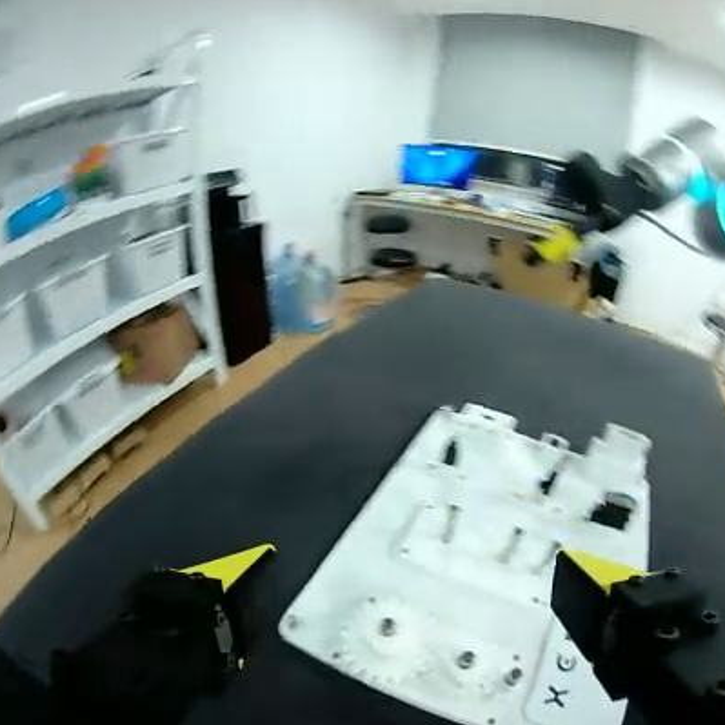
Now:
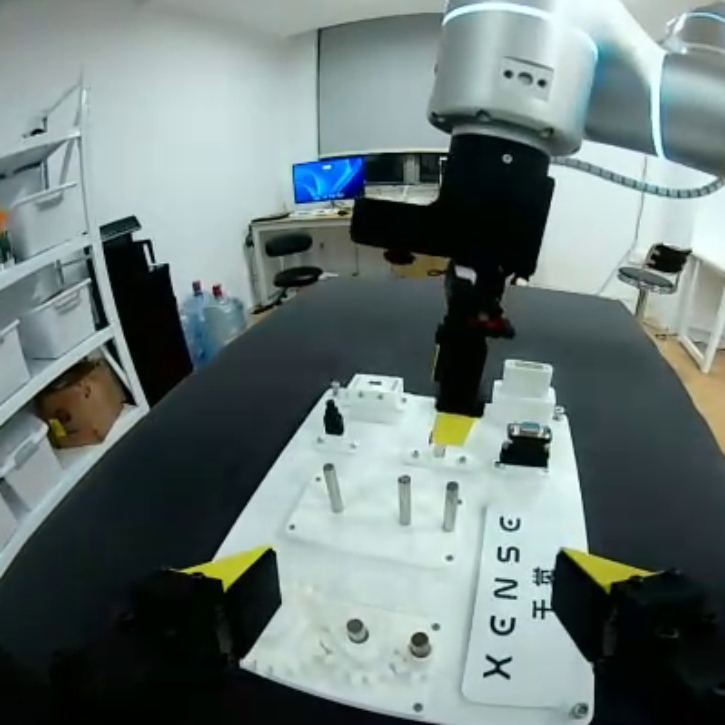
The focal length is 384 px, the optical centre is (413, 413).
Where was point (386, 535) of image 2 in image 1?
[486, 570]
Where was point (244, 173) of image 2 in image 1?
[351, 145]
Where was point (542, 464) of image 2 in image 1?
[622, 527]
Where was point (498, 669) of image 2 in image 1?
[556, 698]
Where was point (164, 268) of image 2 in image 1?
[257, 226]
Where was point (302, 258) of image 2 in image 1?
[399, 240]
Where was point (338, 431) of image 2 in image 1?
[453, 462]
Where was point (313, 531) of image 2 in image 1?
[424, 557]
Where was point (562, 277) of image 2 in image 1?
[649, 306]
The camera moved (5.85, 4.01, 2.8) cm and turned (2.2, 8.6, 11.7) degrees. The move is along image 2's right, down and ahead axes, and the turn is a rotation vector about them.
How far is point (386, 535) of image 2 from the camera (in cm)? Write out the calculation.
Match in image 1: (486, 570)
Lens distortion: too large to triangulate
Depth ≈ 24.8 cm
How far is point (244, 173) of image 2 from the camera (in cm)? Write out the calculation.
Match in image 1: (351, 145)
Lens distortion: too large to triangulate
Depth ≈ 211.2 cm
